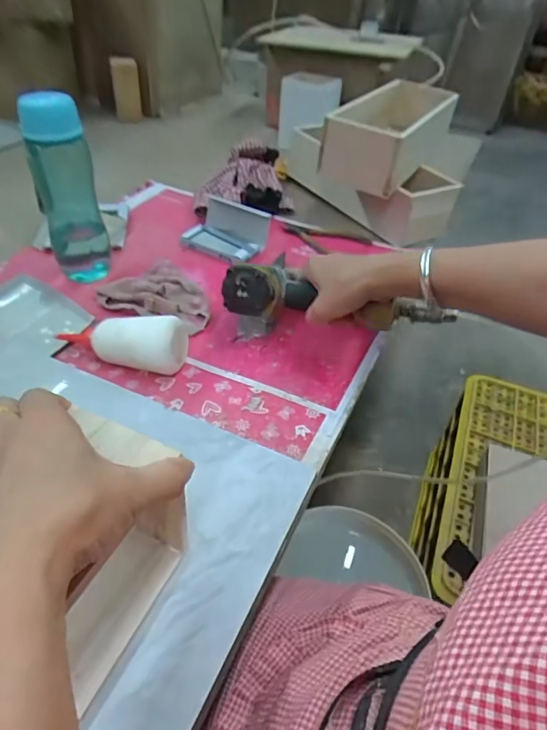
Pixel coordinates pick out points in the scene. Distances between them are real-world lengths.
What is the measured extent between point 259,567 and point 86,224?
53.8 centimetres

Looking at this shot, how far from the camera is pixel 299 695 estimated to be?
1.108 ft

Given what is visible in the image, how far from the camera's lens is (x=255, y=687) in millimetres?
397

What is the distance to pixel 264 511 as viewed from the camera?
415 millimetres

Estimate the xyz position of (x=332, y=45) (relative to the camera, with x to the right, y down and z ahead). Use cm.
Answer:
(13.7, -73.6, 110.7)

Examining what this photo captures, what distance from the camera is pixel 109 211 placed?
0.832 metres

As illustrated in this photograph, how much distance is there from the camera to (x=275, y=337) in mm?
615

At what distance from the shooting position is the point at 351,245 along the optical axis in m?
0.822

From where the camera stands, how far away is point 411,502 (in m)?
1.278

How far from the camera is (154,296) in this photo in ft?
2.102

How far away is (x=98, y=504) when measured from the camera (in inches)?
8.74

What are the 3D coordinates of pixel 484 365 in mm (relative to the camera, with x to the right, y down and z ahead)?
(697, 1, 1587)

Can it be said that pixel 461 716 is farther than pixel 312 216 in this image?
No

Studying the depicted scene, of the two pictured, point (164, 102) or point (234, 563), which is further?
point (164, 102)

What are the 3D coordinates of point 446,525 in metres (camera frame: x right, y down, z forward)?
(0.319, 0.295, 0.882)

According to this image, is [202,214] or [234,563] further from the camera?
[202,214]

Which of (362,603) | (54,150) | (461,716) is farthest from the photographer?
(54,150)

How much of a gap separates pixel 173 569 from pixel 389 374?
1.340 meters

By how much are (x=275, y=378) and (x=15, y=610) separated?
40.5 cm

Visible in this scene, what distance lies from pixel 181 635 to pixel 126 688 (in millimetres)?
45

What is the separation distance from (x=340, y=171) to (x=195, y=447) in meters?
0.553

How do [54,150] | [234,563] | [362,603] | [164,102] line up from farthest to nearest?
[164,102], [54,150], [362,603], [234,563]

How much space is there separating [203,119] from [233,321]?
0.911 meters
